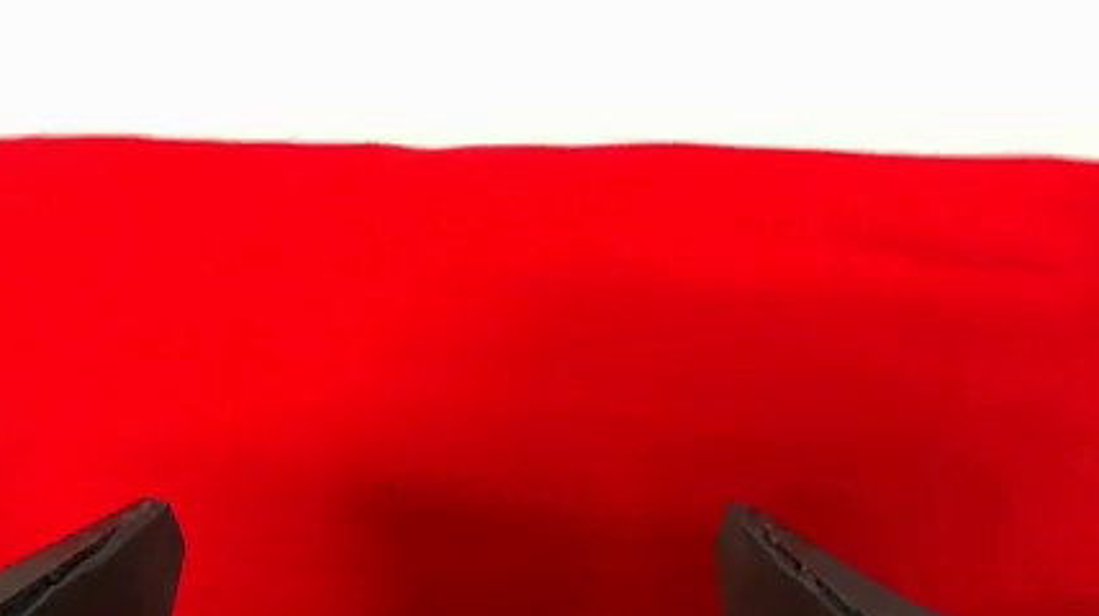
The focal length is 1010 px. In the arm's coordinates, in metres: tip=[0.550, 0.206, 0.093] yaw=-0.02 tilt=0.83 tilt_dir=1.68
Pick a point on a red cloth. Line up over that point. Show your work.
Red cloth: pixel (450, 401)
Spot straight below the gripper: (503, 472)
Gap right in the picture ≈ -0.011 m
Gap up in the picture ≈ 0.015 m
Picture right, in the arm's axes = (cos(yaw), sin(yaw)) = (cos(-0.02), sin(-0.02)) = (1.000, -0.020)
Picture up, in the arm's axes = (-sin(yaw), cos(yaw)) = (0.020, 1.000)
Move = gap right × picture right + gap up × picture up = -0.011 × (1.000, -0.020) + 0.015 × (0.020, 1.000) = (-0.011, 0.015) m
New position = tip + move = (0.550, 0.206) + (-0.011, 0.015) = (0.539, 0.221) m
Distance to move = √((-0.011)² + 0.015²) = 0.019 m
Lined up before the move (within 0.02 m)? 0.019 < 0.02, so yes
